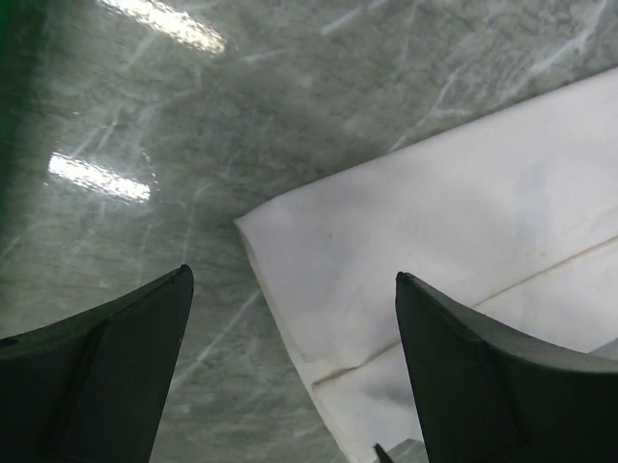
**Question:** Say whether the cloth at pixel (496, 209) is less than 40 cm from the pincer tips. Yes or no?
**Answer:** yes

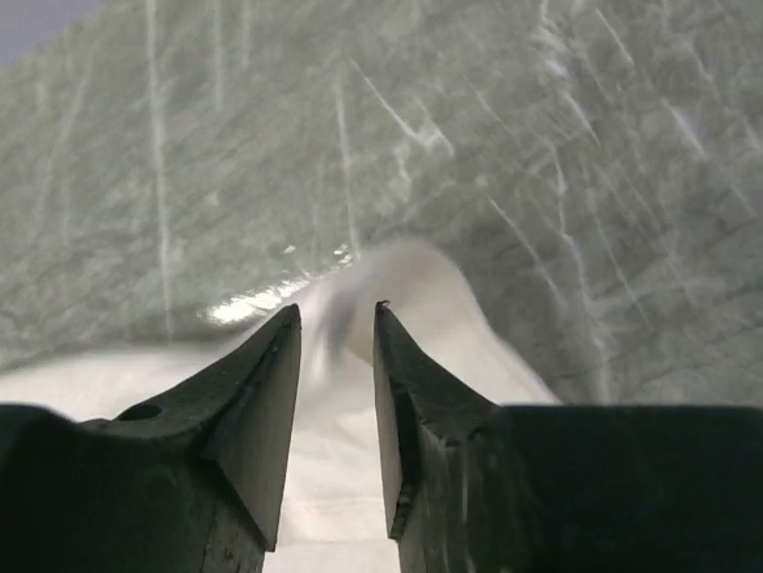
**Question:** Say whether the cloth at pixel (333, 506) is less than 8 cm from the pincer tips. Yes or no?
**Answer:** no

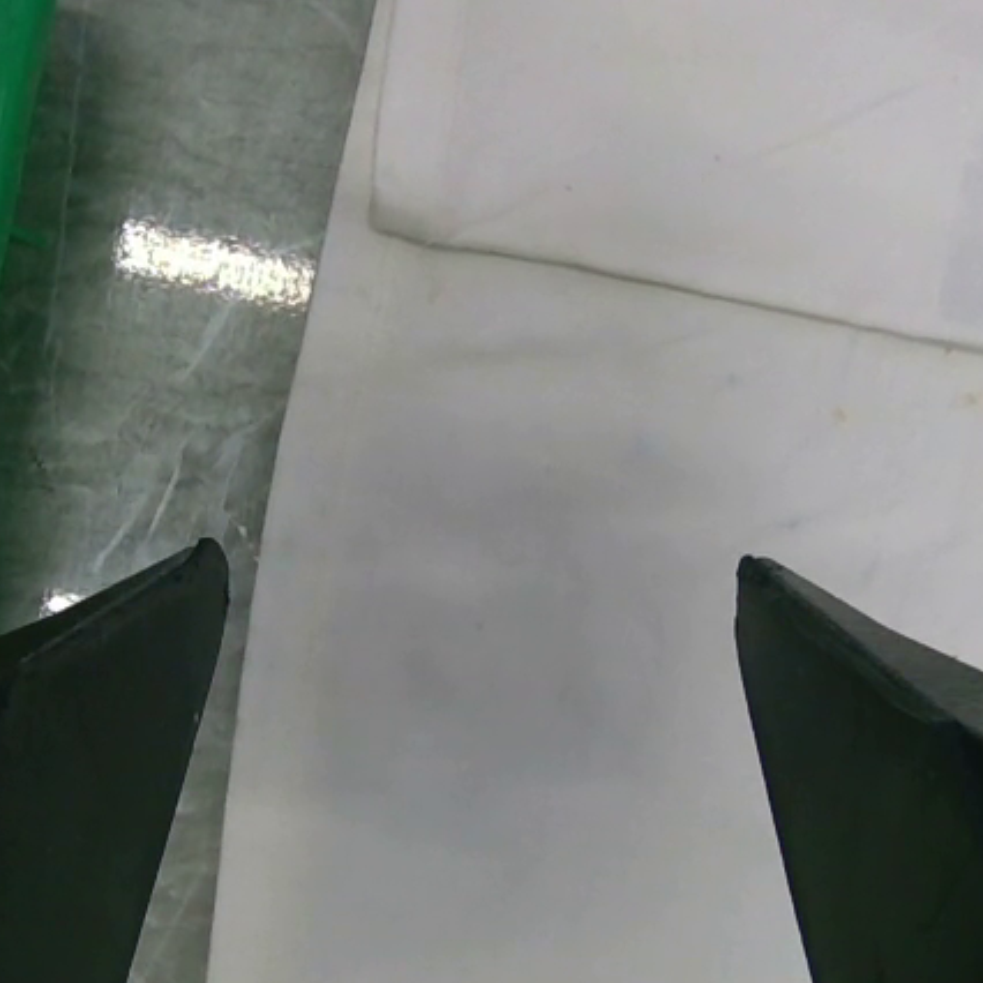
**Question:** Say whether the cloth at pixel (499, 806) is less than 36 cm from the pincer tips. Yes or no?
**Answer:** yes

